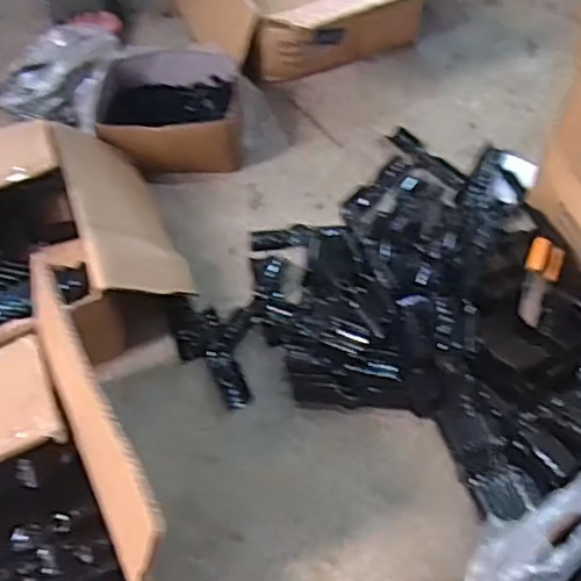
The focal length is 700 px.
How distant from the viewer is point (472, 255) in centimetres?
84.5

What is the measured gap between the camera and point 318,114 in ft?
3.438

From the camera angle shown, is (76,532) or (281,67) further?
(281,67)

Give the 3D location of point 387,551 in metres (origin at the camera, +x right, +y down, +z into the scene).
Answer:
(0.099, 0.264, 0.725)

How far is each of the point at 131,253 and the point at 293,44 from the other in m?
0.435

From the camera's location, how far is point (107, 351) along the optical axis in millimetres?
823

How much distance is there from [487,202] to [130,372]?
0.510 meters

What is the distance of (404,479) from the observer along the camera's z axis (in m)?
0.762

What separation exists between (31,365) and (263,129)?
1.665 feet

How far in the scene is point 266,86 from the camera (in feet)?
3.450

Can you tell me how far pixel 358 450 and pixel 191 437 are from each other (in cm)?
18.4

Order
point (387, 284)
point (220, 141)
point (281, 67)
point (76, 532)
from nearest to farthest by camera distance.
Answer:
1. point (76, 532)
2. point (387, 284)
3. point (220, 141)
4. point (281, 67)

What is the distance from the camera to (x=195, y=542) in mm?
733

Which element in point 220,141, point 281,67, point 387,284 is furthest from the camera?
point 281,67

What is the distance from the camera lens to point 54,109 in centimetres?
102.0

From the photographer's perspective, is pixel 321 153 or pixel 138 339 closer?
pixel 138 339

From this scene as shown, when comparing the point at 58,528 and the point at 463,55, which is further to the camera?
the point at 463,55

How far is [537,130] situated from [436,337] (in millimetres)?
407

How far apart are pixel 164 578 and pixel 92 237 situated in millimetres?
359

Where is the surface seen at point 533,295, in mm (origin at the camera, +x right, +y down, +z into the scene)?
(275, 6, 788)

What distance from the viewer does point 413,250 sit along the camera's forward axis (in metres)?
0.861

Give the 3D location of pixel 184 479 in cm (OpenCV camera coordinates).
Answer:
(-11.2, 19.9, 75.9)

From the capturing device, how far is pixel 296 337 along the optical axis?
2.729ft
